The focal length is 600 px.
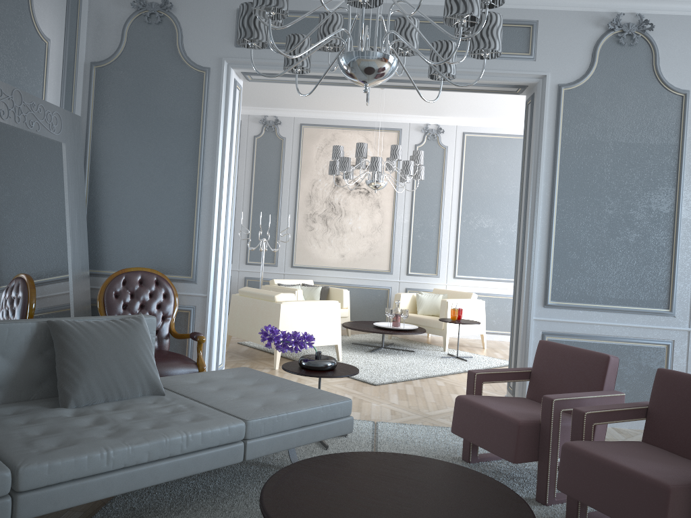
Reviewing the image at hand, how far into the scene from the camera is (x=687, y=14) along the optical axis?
12.5 ft

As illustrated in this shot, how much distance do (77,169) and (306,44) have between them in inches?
82.0

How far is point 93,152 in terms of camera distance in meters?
4.05

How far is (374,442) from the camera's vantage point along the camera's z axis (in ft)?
10.6

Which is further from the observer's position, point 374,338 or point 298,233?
point 298,233

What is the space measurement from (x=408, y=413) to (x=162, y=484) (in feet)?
5.95

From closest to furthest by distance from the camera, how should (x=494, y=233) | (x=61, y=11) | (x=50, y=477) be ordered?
(x=50, y=477) < (x=61, y=11) < (x=494, y=233)

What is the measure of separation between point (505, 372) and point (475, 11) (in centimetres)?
186

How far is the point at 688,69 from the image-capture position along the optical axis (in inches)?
150

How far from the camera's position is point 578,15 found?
385 cm

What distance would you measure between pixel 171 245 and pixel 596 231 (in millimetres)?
2786

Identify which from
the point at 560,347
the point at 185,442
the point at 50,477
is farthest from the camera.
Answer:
the point at 560,347

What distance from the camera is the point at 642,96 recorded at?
3830mm

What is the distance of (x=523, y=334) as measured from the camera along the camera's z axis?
3884 millimetres

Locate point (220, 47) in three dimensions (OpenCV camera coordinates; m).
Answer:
(-0.84, -1.34, 3.99)

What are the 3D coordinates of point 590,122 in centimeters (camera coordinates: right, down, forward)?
(158, -81, 385)

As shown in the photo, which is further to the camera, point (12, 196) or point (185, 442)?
point (12, 196)

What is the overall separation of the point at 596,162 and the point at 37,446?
3.45 m

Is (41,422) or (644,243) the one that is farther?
(644,243)

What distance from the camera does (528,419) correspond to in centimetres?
256

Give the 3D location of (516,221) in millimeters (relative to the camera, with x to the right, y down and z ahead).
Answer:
(2134, -337, 7464)

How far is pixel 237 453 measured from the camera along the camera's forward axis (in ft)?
7.27

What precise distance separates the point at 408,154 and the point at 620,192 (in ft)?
12.9
